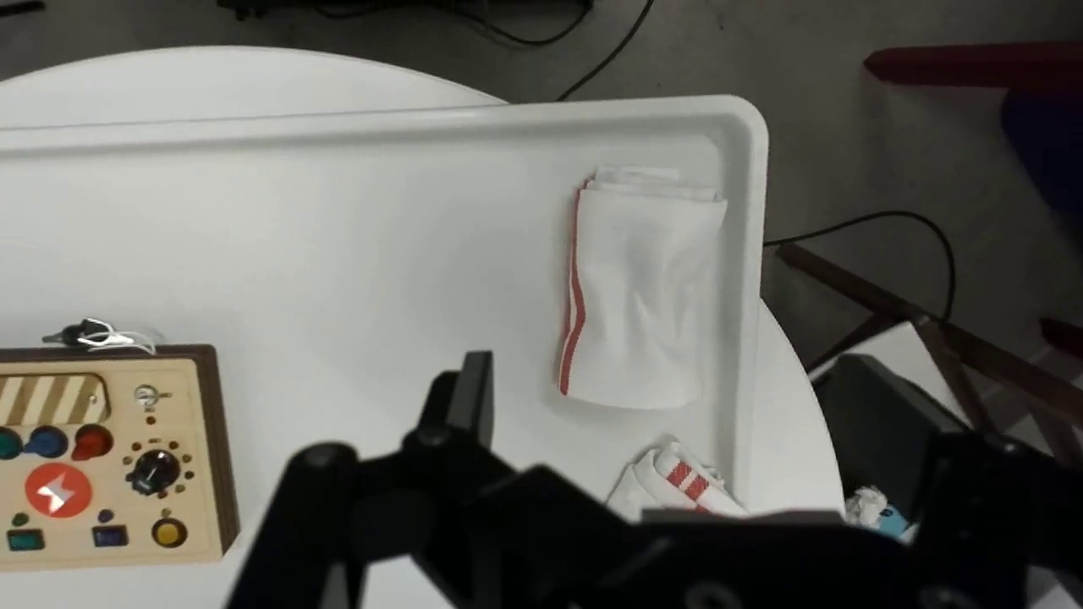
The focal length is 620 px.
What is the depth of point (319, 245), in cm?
42.0
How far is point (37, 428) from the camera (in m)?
0.41
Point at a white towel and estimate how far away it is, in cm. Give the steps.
Position in the image: (648, 216)
Endpoints: (624, 407), (655, 169)
Apparent size = √((655 - 624)² + (407 - 169)²) = 240 px
True size ≈ 16.6 cm
Distance from the camera = focal length × true size / apparent size = 620 × 16.6 / 240 = 42.9 cm
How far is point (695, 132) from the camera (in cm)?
42.2
